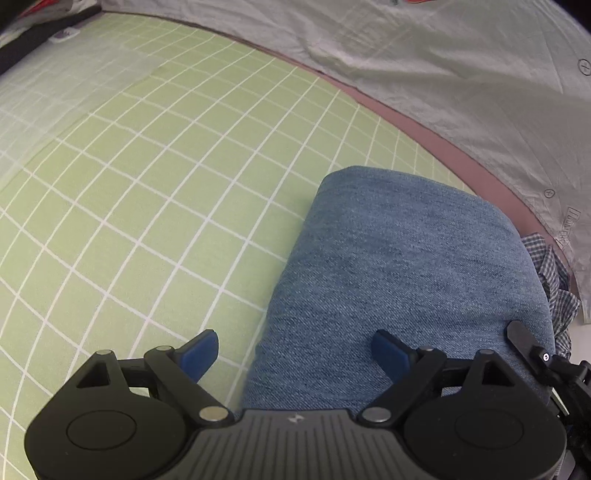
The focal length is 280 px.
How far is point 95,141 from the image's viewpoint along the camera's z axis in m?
0.192

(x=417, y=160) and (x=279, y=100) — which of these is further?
(x=417, y=160)

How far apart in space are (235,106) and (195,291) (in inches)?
8.60

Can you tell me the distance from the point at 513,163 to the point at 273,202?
464mm

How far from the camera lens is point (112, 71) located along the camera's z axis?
0.227 m

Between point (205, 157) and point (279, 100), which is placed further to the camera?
point (279, 100)

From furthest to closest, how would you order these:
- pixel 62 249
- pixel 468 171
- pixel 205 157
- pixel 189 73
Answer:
pixel 468 171 → pixel 189 73 → pixel 205 157 → pixel 62 249

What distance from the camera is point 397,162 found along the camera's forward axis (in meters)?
0.345

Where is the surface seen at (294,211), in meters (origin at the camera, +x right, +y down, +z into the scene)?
(0.000, -0.052, 0.245)

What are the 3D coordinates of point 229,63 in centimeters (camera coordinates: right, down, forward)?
(-9.2, -29.0, 30.2)

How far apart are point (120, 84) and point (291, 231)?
280 millimetres

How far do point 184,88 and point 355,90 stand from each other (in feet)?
0.857

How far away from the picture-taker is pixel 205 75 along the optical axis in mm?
275

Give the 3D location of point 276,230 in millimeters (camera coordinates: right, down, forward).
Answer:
(-15, -33, 230)

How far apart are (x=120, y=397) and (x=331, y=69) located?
0.466 metres

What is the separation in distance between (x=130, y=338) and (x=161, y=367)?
10.4 cm

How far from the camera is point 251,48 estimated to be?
0.339m

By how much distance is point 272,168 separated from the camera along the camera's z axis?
254 mm

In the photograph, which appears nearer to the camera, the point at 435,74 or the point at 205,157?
the point at 205,157

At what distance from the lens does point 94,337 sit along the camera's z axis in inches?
5.78

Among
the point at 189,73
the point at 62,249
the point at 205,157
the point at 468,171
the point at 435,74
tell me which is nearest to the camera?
the point at 62,249

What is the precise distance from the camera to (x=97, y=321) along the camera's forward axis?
0.497 feet

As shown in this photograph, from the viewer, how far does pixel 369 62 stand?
32.3 cm
